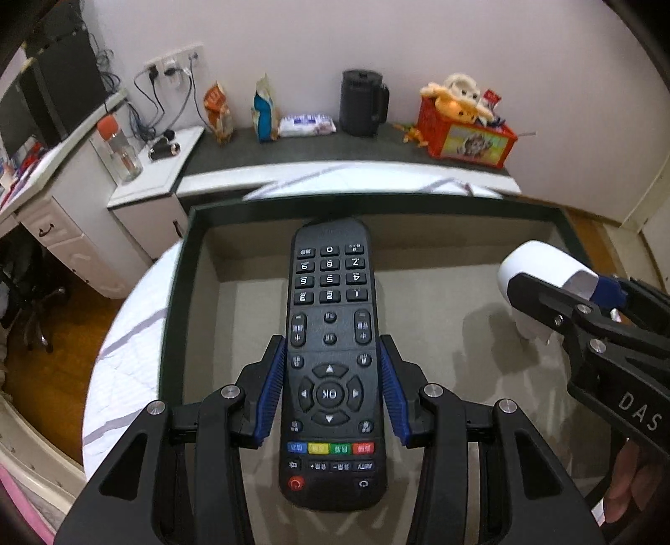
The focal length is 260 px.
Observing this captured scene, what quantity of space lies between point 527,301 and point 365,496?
0.367 feet

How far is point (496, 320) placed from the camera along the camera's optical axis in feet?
0.517

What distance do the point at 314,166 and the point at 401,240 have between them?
61.1 cm

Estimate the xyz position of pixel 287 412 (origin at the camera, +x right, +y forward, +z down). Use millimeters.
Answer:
(-17, 94, 56)

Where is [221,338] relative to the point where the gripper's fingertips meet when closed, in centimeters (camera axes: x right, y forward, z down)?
(-6.6, 1.7, 0.4)

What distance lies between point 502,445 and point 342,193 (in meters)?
0.138

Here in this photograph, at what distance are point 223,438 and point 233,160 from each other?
83.6 centimetres

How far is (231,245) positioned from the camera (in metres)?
0.167

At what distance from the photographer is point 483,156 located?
726 millimetres

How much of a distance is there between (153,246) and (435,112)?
113.9 cm

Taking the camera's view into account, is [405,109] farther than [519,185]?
No

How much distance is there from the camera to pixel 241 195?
2.324 ft

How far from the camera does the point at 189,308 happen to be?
0.120m

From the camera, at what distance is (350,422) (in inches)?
3.53

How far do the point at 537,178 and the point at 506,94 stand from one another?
648 mm

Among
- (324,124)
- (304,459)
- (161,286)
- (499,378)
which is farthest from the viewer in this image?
(324,124)

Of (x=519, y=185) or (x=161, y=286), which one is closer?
(x=161, y=286)

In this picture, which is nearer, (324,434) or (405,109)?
(324,434)

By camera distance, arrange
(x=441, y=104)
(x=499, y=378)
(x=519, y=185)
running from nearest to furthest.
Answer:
(x=499, y=378), (x=441, y=104), (x=519, y=185)

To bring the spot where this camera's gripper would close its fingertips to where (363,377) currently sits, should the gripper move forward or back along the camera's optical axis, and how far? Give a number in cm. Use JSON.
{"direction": "back", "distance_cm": 3.2}

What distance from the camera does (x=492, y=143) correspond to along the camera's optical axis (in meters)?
0.673

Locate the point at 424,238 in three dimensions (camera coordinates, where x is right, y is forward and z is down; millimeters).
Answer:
(68, 175, -27)

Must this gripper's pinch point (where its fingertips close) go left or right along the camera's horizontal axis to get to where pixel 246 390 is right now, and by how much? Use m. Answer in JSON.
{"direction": "left", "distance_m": 0.028}

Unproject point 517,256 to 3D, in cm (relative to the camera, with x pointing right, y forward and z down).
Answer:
(10.8, 11.9, -1.1)

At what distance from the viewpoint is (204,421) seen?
60mm

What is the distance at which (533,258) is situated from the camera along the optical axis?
0.107 meters

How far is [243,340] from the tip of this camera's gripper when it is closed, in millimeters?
57
